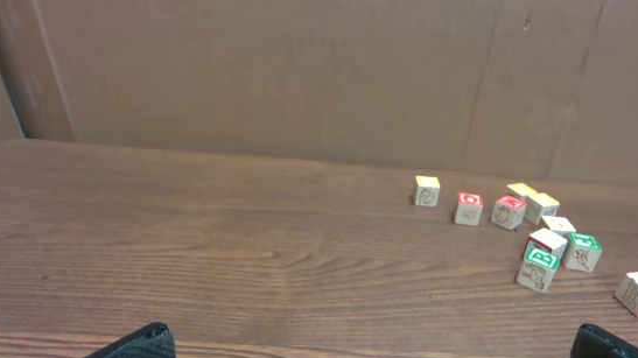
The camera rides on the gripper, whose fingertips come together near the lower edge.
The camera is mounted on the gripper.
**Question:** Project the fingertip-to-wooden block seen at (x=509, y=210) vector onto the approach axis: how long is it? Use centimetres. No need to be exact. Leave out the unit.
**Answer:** 35

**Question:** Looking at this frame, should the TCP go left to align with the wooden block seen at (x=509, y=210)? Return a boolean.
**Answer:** false

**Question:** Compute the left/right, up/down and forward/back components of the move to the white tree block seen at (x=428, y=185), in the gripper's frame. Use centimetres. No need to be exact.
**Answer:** right 8, down 12, forward 39

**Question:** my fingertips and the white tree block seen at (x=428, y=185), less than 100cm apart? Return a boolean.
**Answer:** true

